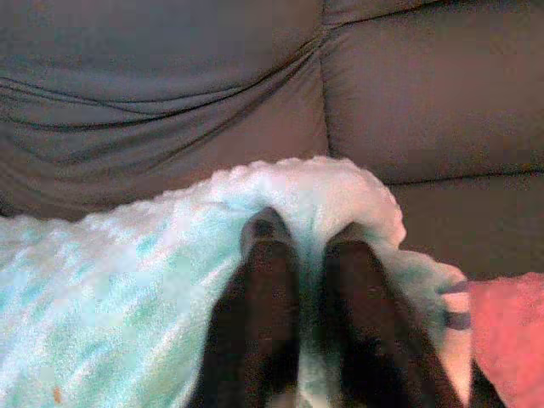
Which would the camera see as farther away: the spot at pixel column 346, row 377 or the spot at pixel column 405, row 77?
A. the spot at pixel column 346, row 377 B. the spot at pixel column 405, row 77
B. the spot at pixel column 405, row 77
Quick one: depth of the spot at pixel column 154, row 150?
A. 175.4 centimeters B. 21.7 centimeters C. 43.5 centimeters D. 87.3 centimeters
C. 43.5 centimeters
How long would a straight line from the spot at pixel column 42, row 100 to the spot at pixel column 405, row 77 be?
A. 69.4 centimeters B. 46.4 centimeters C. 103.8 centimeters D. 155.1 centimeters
B. 46.4 centimeters
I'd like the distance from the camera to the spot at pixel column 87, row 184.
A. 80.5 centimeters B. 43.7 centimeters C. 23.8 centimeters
B. 43.7 centimeters
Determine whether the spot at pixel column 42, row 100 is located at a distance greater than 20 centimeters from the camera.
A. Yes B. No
A. Yes
